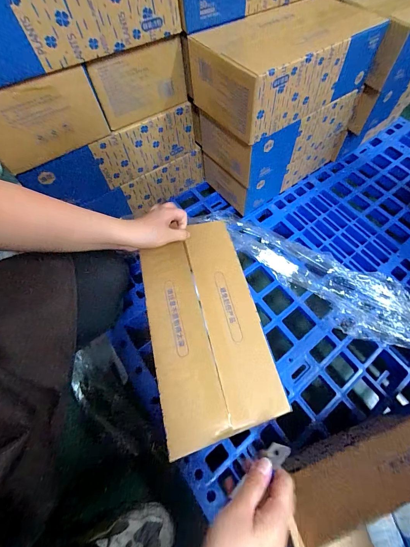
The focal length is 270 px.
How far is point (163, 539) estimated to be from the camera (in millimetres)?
525

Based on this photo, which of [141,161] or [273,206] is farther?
[273,206]

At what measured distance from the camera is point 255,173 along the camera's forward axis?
52.6 cm

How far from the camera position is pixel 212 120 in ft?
1.62

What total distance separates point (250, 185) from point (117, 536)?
25.53 inches

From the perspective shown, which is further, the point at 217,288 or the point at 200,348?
the point at 217,288

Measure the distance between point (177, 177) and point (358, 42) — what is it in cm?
45.1

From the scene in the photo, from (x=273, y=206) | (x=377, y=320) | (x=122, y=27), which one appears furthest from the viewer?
(x=273, y=206)

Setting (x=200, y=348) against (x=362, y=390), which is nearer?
(x=200, y=348)

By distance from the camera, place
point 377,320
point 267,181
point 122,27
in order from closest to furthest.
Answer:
1. point 122,27
2. point 377,320
3. point 267,181

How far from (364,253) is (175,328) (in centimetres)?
46.8

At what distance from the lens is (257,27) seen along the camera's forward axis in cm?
39.7

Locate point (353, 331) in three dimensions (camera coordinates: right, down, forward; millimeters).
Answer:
(296, 107, 508)

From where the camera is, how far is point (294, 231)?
0.63 meters

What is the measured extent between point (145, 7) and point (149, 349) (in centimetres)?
55.0

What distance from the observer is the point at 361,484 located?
30.7 cm

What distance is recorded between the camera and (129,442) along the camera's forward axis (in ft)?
2.02

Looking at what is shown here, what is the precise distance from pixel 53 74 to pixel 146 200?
30.9 centimetres

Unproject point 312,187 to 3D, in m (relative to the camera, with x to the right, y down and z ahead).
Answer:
(0.304, -0.246, 0.687)

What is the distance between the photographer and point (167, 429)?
0.38 m

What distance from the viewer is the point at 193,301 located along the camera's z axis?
431 millimetres

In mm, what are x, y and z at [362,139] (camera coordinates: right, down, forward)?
(490, -415, 717)

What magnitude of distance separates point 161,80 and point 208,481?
653 mm
